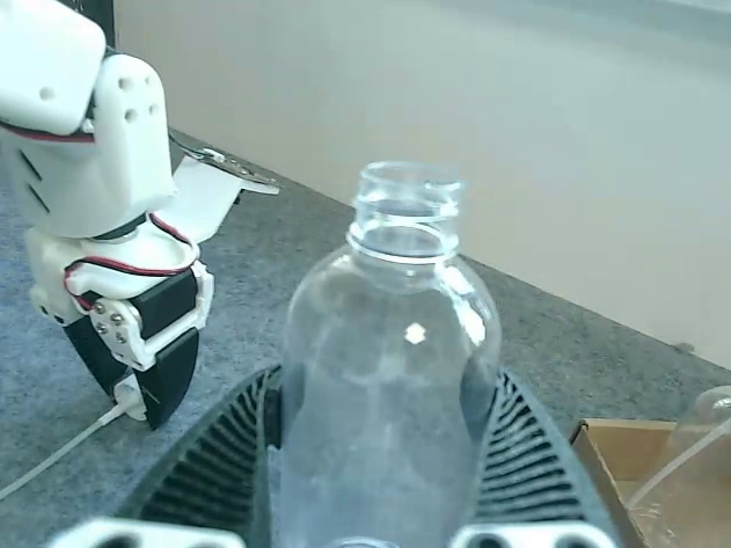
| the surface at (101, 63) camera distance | 7.5 inches |
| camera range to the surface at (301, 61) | 21.3 inches |
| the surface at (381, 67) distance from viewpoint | 19.5 inches |
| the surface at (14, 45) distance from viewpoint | 6.5 inches |
